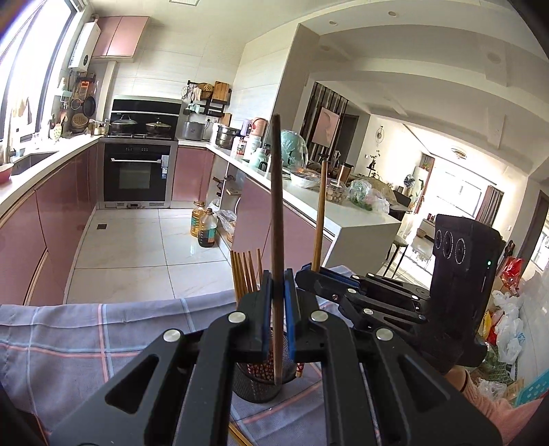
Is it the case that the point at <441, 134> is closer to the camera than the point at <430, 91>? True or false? false
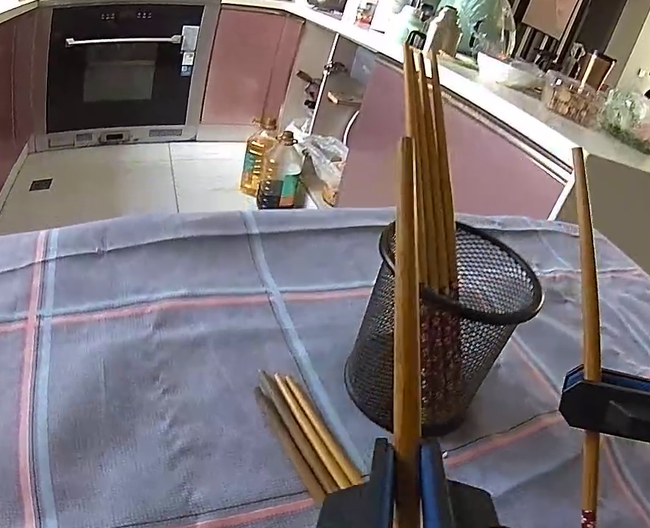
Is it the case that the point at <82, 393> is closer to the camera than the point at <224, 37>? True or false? true
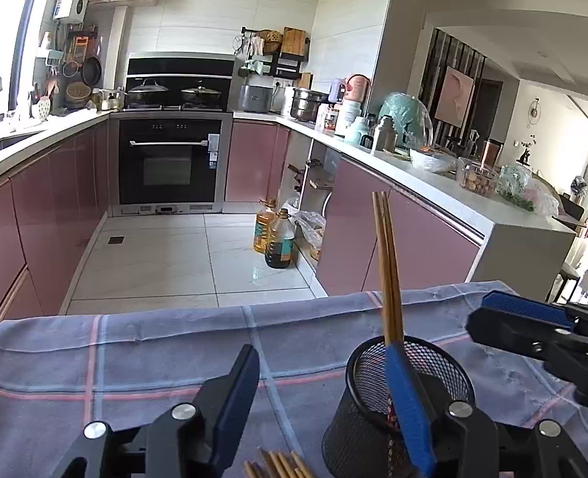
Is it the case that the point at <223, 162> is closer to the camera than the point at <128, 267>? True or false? false
